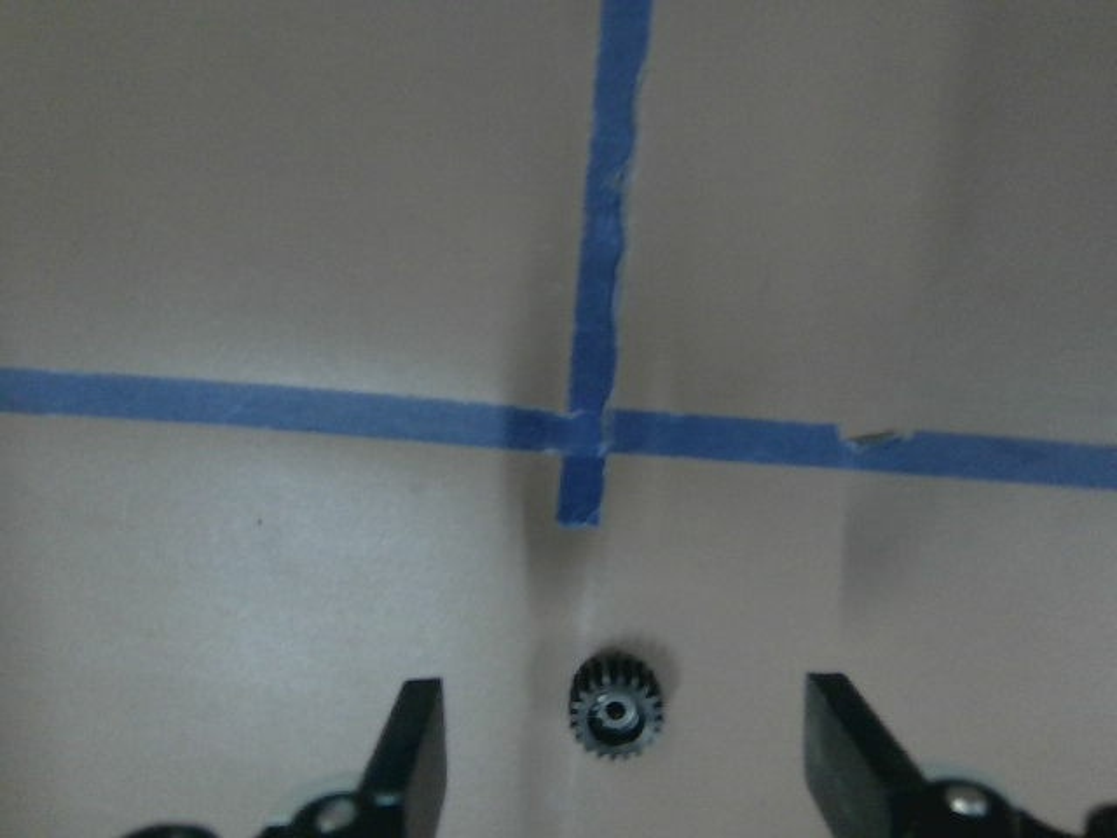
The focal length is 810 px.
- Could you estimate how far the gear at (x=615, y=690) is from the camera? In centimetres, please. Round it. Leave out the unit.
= 18
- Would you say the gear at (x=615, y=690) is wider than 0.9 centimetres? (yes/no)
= yes
